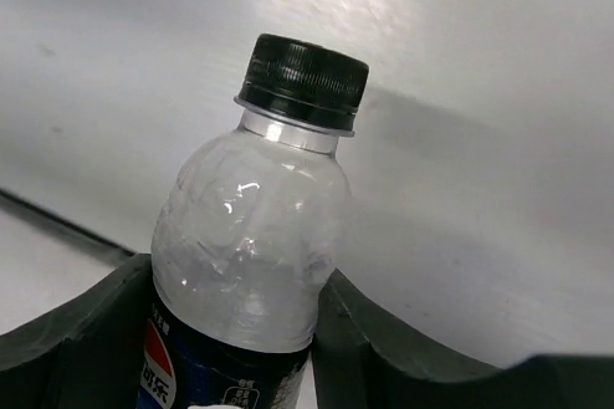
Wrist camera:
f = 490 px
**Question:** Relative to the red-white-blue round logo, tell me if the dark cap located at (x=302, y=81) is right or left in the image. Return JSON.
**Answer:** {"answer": "right"}

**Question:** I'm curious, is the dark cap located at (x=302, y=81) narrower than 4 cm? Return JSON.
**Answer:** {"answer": true}

